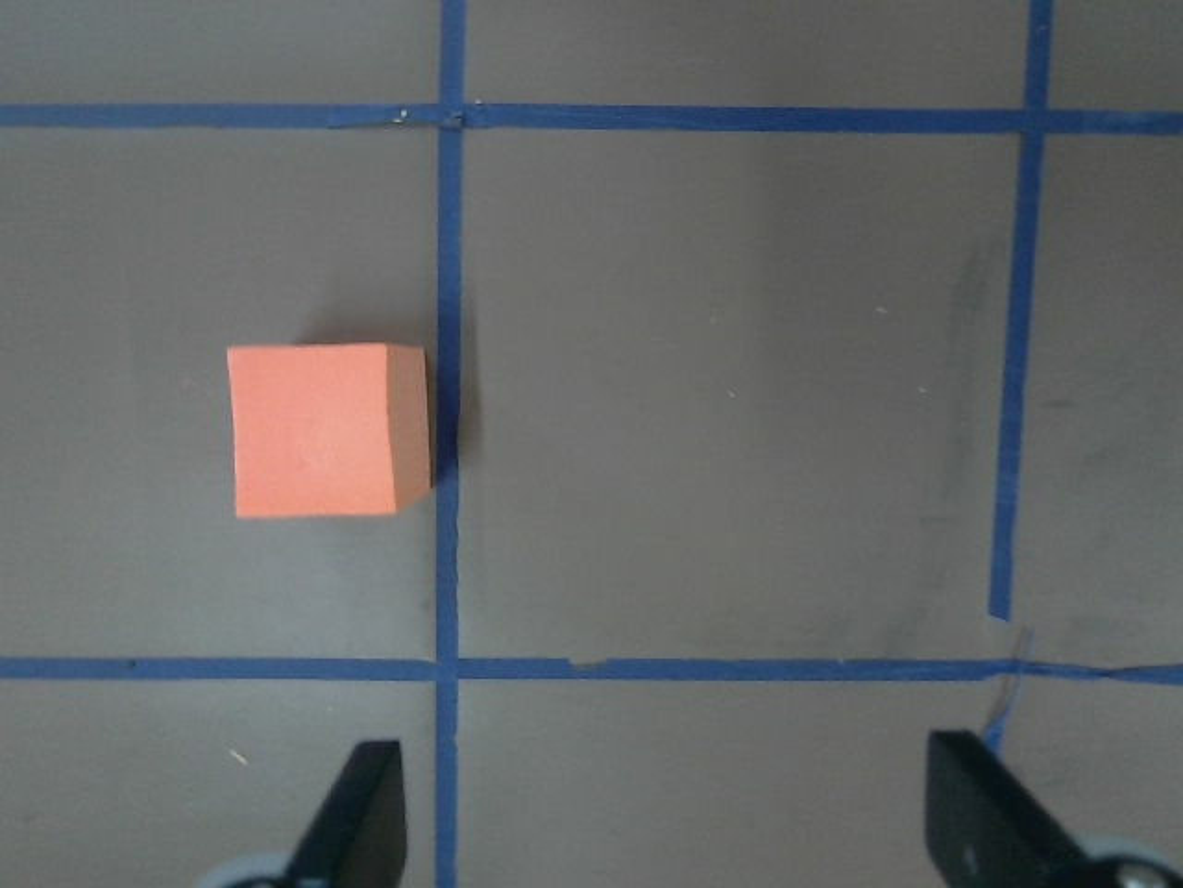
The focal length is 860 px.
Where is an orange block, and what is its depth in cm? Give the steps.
Location: (329, 417)
Endpoints: (235, 432), (427, 428)
Size in the image = √((427 − 235)² + (432 − 428)²) = 192 px
True size ≈ 7.5 cm
Distance from the camera = focal length × true size / size in the image = 860 × 7.5 / 192 = 33.6 cm
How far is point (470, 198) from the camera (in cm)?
36.0
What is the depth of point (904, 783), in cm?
39.0
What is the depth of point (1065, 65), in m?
0.356
